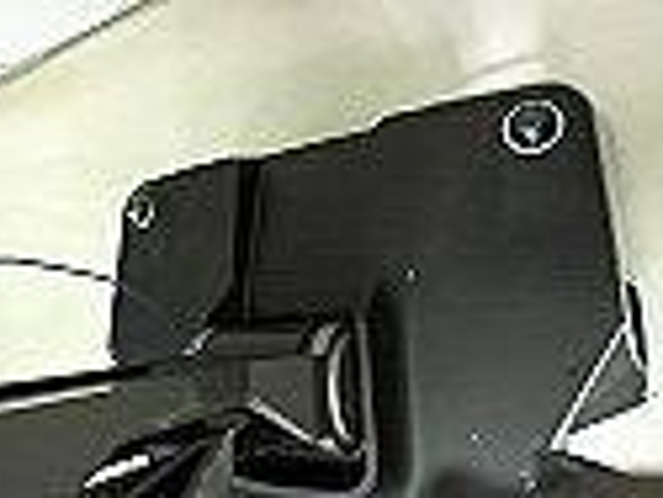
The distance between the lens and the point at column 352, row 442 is 449 millimeters.
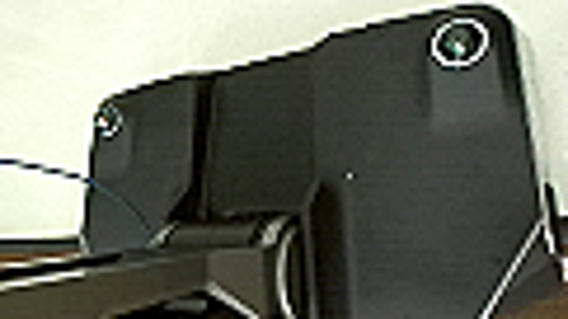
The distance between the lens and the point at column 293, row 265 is 447 millimeters.
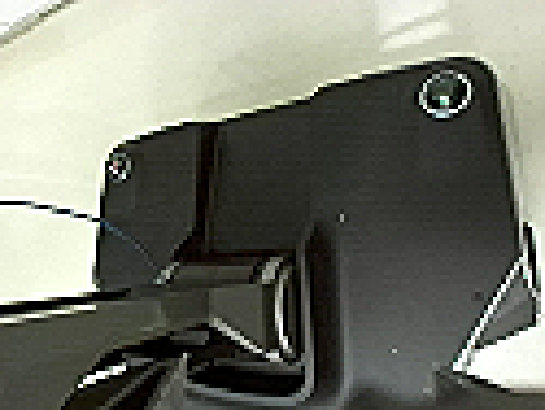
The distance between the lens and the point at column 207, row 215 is 628 millimeters.
